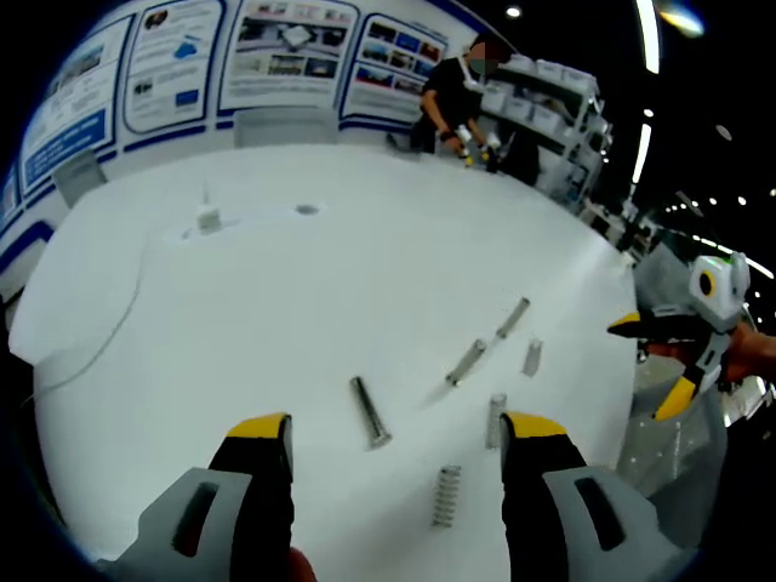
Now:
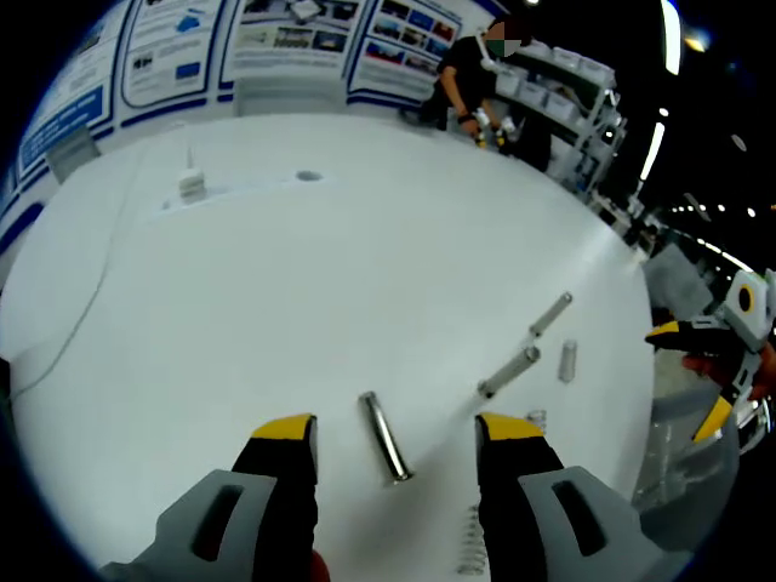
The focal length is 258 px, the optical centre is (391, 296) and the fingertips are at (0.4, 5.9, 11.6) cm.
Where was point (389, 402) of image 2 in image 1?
[373, 384]
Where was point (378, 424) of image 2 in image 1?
[364, 398]
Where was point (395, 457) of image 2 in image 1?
[377, 422]
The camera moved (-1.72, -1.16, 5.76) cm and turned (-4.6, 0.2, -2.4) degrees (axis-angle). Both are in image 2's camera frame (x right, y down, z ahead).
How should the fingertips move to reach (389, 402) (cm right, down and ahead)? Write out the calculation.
Same point in image 1: (373, 384)
Lens distortion: small
Corrected for the turn = (373, 384) rotated by (4.6, -0.2, 2.4) degrees = (369, 361)
Shift in y = 361 - 402 = -41 px
Pixels from centre = 361 - 296 = 65 px
Depth = (focal length * move down - pixels from centre * move ahead) / shift = (258 * (-1.16) - 65 * 5.76) / (-41) = (-299.28 - 374.4) / (-41) = -673.68 / (-41) = 16.4 cm
Right of the camera ~ -0.2 cm
Down from the camera ~ 7.1 cm
From the fingertips = (right, down, depth) - fingertips = (-0.2, 7.1, 16.4) - (0.4, 5.9, 11.6) = (-0.6, 1.2, 4.8) cm
Between the fingers? no
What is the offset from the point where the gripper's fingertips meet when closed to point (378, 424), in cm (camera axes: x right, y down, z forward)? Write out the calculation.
Same point in image 1: (364, 398)
Lens distortion: too large to triangulate
Estimated depth ~ 13.7 cm
Right of the camera ~ -0.8 cm
Down from the camera ~ 7.5 cm
From the fingertips = (right, down, depth) - fingertips = (-0.8, 7.5, 13.7) - (0.4, 5.9, 11.6) = (-1.2, 1.6, 2.1) cm
Between the fingers? no
